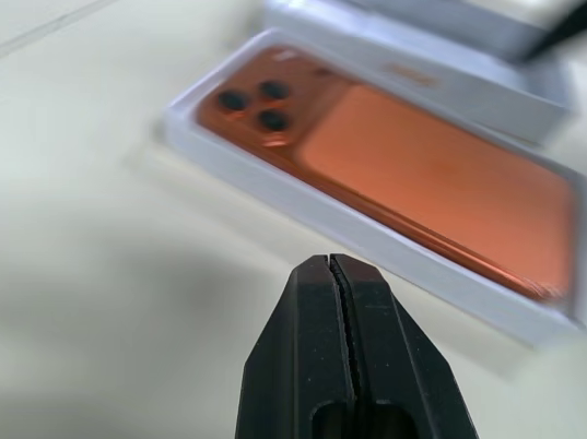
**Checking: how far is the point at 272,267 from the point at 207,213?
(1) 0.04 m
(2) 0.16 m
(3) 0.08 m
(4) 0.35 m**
1

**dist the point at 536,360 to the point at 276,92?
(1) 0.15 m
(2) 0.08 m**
1

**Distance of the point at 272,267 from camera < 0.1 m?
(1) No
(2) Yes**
1

